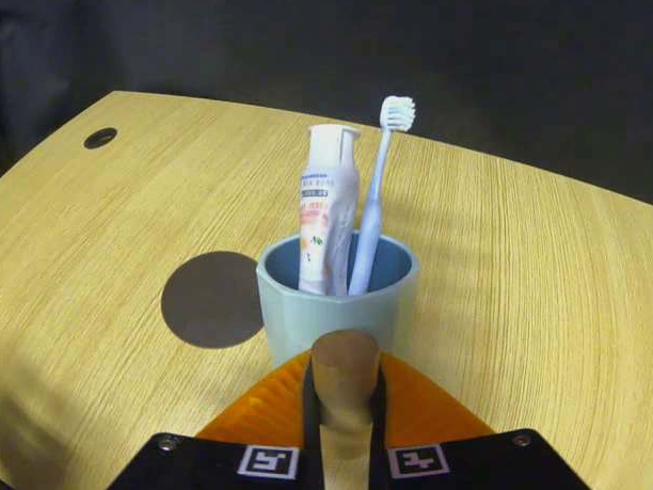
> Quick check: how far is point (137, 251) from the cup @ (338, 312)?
20.0cm
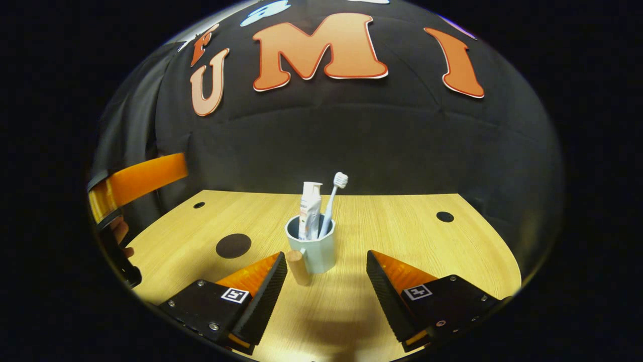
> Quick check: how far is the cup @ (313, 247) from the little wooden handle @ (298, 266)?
4.0cm
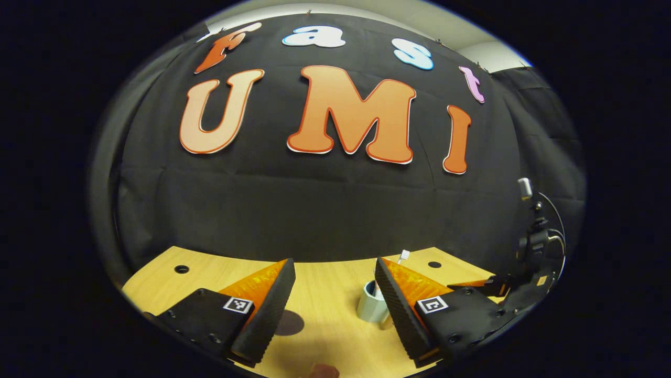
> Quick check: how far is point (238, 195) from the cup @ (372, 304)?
48.3cm
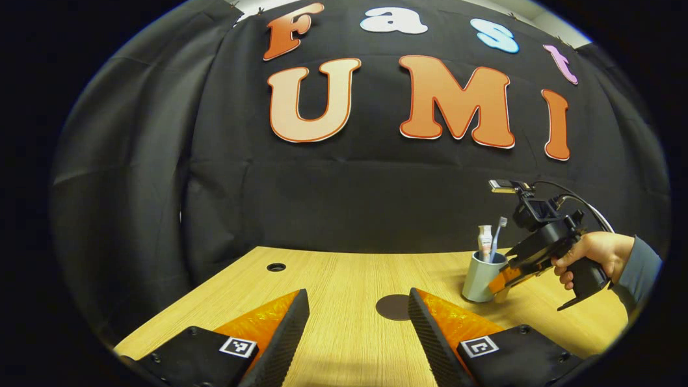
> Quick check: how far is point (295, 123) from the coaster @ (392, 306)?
65.3cm
